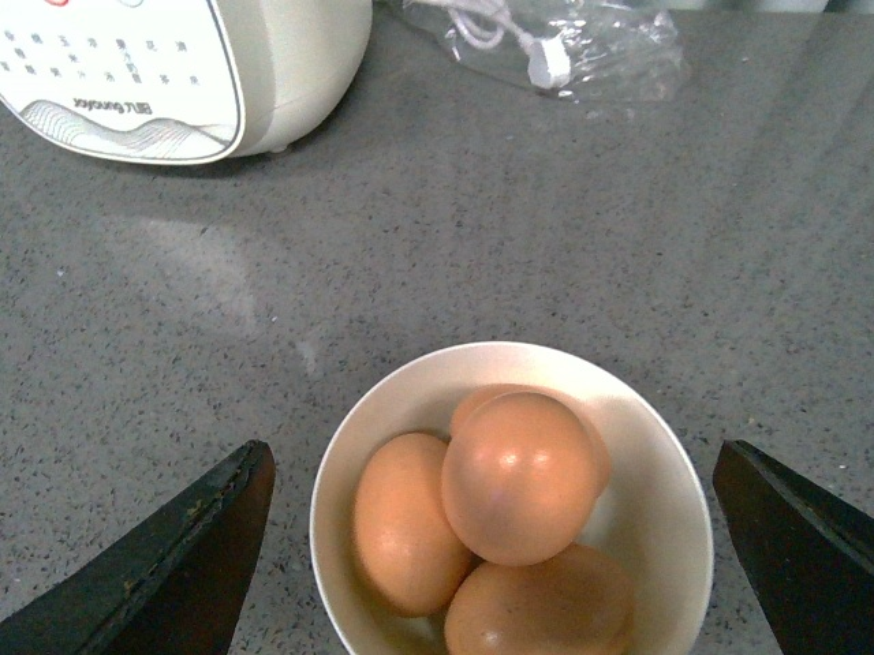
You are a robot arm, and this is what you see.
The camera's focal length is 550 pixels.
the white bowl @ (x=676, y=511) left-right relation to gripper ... right
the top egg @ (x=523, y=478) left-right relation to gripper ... right
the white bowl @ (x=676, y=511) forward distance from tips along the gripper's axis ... 40 mm
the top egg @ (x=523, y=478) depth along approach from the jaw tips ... 21 mm
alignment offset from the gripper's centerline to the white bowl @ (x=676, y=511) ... 64 mm to the right, 59 mm down
